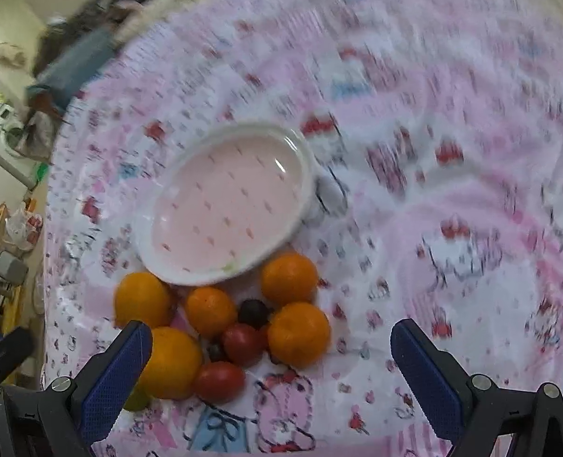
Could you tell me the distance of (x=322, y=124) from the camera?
0.294m

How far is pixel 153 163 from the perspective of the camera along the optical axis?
14.50 inches

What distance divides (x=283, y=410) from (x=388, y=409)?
7.0cm

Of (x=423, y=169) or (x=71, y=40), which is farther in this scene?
(x=71, y=40)

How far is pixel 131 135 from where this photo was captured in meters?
0.435

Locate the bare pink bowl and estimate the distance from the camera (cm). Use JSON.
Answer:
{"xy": [231, 205], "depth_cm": 29.6}

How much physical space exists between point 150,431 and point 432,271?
0.259 meters

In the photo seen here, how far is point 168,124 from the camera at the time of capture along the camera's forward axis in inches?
16.06

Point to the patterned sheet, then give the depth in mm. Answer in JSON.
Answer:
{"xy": [471, 125], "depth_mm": 229}

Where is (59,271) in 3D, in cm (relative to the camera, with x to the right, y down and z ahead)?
(-31.9, 5.8, 32.3)

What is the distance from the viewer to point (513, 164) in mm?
198

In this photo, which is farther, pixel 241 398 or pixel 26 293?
pixel 26 293

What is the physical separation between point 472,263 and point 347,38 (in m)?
0.376

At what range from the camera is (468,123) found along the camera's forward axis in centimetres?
23.2

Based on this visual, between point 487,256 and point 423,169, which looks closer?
point 487,256

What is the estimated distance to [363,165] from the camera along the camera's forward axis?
25.7 centimetres

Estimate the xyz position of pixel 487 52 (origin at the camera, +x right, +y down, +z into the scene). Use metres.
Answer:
(0.280, -0.241, 0.261)

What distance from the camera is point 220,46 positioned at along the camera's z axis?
0.487 m

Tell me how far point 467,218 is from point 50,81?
72.8cm
